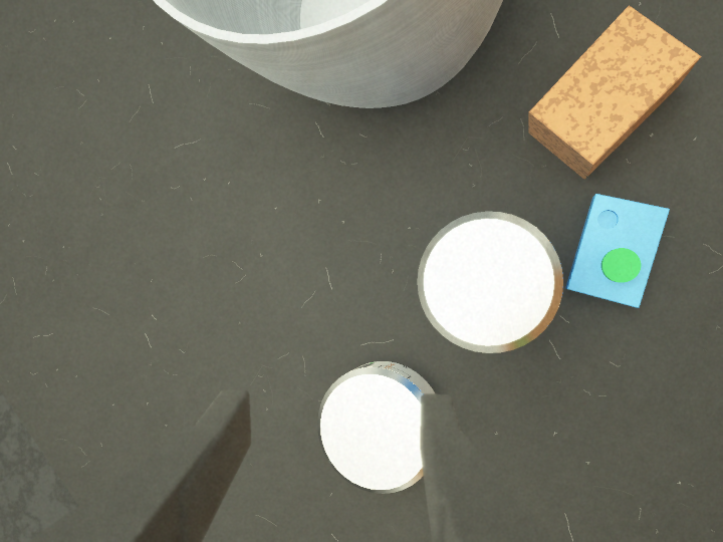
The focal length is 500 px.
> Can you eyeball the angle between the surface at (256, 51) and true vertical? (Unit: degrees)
0°
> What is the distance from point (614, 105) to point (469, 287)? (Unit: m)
0.145m
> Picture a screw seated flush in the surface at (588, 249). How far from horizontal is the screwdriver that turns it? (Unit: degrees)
90°
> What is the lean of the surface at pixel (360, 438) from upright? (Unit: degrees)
90°
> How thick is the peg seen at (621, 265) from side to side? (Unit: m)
0.021m
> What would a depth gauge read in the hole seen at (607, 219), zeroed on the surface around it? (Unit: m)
0.004m
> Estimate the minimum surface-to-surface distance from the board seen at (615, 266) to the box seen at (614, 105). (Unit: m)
0.013m
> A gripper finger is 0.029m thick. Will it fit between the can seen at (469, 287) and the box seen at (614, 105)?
Yes
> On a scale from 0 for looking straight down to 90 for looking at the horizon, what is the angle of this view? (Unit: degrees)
19°
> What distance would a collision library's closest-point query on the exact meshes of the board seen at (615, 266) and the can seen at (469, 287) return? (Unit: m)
0.008m
